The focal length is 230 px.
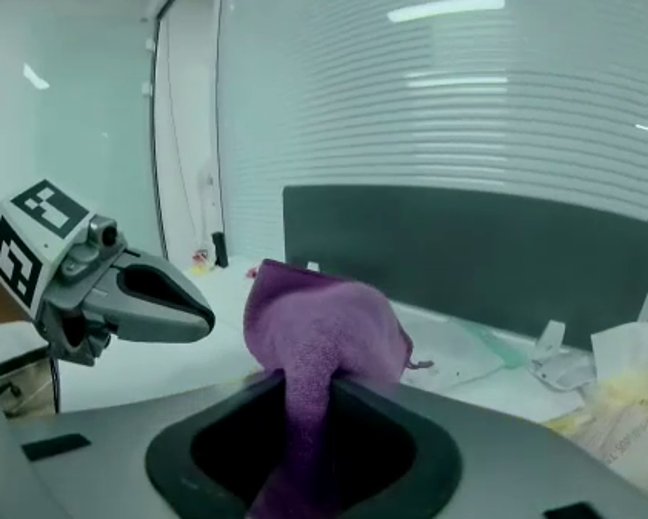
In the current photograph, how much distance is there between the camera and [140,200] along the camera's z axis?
1284 millimetres

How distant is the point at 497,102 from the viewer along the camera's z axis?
32.1 cm

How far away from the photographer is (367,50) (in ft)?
1.375

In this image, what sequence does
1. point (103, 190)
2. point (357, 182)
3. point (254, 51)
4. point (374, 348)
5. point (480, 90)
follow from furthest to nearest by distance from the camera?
1. point (103, 190)
2. point (254, 51)
3. point (357, 182)
4. point (480, 90)
5. point (374, 348)

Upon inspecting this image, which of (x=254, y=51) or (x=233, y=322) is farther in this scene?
(x=254, y=51)

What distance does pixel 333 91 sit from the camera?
49.3 centimetres

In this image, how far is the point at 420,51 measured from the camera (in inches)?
14.30

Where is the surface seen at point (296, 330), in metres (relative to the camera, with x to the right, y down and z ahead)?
(-0.013, 0.035, 0.111)

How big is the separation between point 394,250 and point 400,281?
0.067 m

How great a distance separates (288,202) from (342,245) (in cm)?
19.6

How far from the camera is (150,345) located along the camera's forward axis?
0.340 metres

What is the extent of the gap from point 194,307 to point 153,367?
0.750 feet

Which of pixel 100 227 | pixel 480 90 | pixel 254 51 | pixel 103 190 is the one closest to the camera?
pixel 100 227

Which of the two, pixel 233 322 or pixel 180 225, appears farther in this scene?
pixel 180 225

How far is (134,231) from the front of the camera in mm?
1287

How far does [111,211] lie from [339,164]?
1.553 metres

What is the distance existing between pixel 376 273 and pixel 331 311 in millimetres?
412

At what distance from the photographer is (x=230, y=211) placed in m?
0.844

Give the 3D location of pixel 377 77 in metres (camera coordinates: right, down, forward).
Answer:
(0.124, -0.396, 0.429)

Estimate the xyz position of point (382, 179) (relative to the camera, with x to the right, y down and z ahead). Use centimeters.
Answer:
(12.8, -17.2, 48.4)

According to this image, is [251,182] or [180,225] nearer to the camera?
[251,182]

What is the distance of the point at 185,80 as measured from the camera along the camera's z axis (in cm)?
134.8

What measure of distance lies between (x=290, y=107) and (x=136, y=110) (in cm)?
141.7
